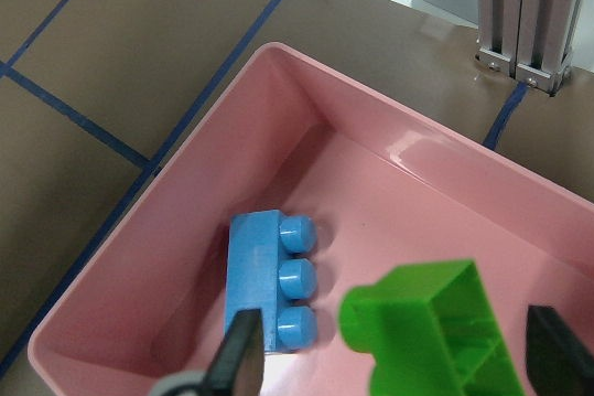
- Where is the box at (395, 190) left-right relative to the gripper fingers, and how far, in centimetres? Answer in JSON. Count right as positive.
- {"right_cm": 1.8}
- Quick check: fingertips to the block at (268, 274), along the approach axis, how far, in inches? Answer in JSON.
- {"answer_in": 7.3}
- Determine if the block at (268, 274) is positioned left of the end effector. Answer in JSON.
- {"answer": true}
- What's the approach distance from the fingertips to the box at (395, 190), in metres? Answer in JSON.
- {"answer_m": 0.229}
